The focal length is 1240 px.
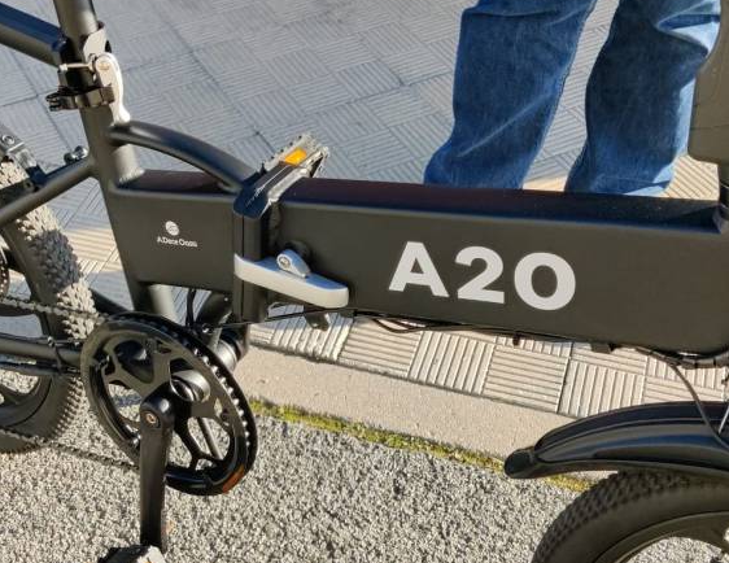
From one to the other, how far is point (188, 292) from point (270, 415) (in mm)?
642

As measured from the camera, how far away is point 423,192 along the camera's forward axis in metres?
1.72

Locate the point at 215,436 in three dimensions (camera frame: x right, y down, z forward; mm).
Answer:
(-305, 318, 2564)

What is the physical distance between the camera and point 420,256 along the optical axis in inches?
67.7

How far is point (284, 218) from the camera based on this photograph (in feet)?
5.92

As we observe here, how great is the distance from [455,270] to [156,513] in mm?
798

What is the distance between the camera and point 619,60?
8.47 feet

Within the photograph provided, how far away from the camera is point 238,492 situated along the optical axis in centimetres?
255

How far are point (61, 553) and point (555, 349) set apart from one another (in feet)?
3.75

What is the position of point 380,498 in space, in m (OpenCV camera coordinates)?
(0.03, 0.44, 2.52)

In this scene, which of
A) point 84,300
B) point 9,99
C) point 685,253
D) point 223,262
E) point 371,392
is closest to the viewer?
point 685,253

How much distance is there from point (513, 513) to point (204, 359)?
802 mm

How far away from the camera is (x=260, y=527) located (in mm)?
2481

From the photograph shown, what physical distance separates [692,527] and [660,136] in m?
1.20

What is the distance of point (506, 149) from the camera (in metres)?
2.57

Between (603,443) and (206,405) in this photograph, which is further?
(206,405)

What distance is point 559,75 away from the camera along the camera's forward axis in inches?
97.7

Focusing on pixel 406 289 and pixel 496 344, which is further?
pixel 496 344

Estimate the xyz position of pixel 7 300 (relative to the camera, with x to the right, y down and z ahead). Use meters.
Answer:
(-0.66, 0.03, 2.31)

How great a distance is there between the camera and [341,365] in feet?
9.23

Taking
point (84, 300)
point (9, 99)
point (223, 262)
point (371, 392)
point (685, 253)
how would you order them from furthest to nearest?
point (9, 99) > point (371, 392) > point (84, 300) > point (223, 262) > point (685, 253)

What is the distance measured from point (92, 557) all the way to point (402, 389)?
74 centimetres
